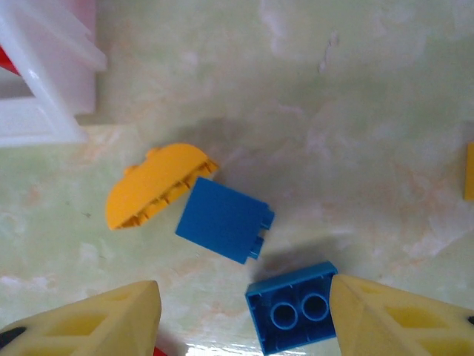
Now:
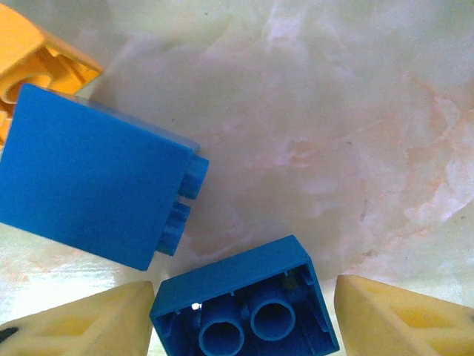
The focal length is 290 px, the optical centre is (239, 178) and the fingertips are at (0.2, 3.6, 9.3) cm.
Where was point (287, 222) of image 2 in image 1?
[322, 253]
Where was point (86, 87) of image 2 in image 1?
[211, 174]
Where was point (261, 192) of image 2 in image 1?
[305, 233]
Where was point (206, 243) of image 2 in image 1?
[272, 264]
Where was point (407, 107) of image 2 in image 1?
[395, 181]
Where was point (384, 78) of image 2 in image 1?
[377, 165]
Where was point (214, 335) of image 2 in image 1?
[280, 314]
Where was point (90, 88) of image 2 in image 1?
[213, 174]
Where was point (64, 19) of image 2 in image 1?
[203, 142]
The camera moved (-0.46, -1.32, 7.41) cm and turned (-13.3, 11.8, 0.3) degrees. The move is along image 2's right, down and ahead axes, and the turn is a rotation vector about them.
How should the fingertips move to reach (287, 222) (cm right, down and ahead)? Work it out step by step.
Same point in image 1: (322, 253)
Lens distortion: small
With the camera's turn undone = (322, 253) rotated by (13.3, -11.8, -0.3) degrees = (259, 182)
Shift in y = 182 - 222 = -40 px
Pixels from centre = 182 - 178 = 4 px
Depth = (focal length * move down - pixels from centre * move ahead) / shift = (290 * (-1.32) - 4 * 7.41) / (-40) = (-382.8 - 29.64) / (-40) = -412.44 / (-40) = 10.3 cm
Right of the camera = (x - centre x) * depth / focal length = (287 - 239) * 10.3 / 290 = 1.7 cm
Down from the camera = (y - centre y) * depth / focal length = (222 - 178) * 10.3 / 290 = 1.6 cm
From the fingertips = (right, down, depth) - fingertips = (1.7, 1.6, 10.3) - (0.2, 3.6, 9.3) = (1.5, -2.0, 1.0) cm
Between the fingers? no
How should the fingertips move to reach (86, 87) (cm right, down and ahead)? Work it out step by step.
Same point in image 1: (211, 174)
Lens distortion: small
With the camera's turn undone = (211, 174) rotated by (13.3, -11.8, -0.3) degrees = (146, 104)
Shift in x = 146 - 86 = 60 px
Pixels from centre = 146 - 239 = -93 px
Depth = (focal length * move right - pixels from centre * move ahead) / shift = (290 * (-0.46) - (-93) * 7.41) / 60 = (-133.4 - (-689.13)) / 60 = 555.73 / 60 = 9.3 cm
Right of the camera = (x - centre x) * depth / focal length = (86 - 239) * 9.3 / 290 = -4.9 cm
Down from the camera = (y - centre y) * depth / focal length = (87 - 178) * 9.3 / 290 = -2.9 cm
From the fingertips = (right, down, depth) - fingertips = (-4.9, -2.9, 9.3) - (0.2, 3.6, 9.3) = (-5.1, -6.5, 0.0) cm
Between the fingers? no
